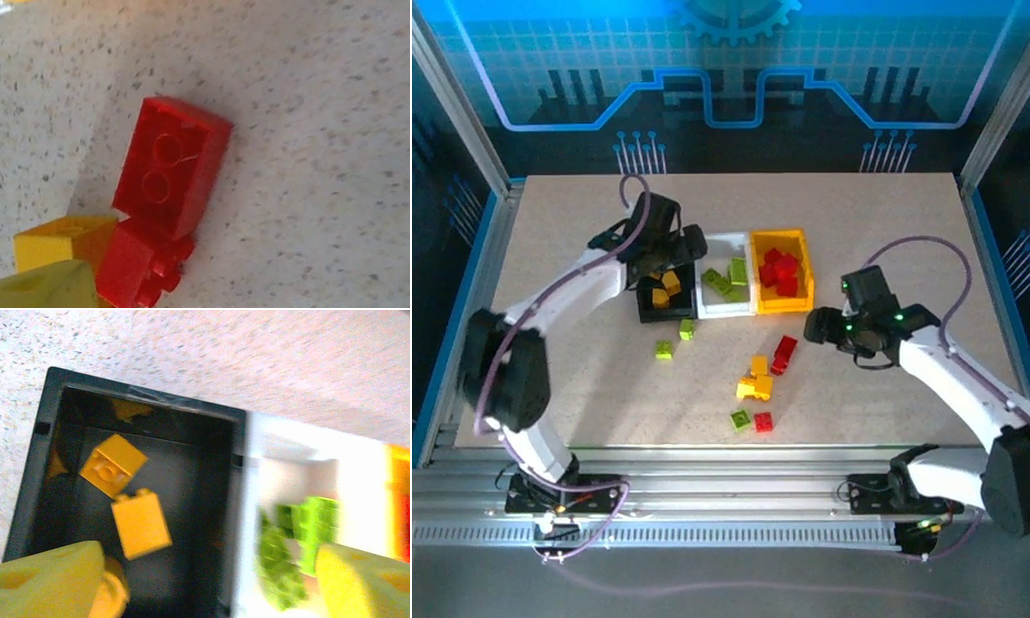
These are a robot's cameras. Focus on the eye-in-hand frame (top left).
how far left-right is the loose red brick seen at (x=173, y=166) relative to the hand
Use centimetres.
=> Left: 3.5 centimetres.
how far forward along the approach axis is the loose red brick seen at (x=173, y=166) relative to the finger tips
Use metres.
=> Around 0.088 metres.
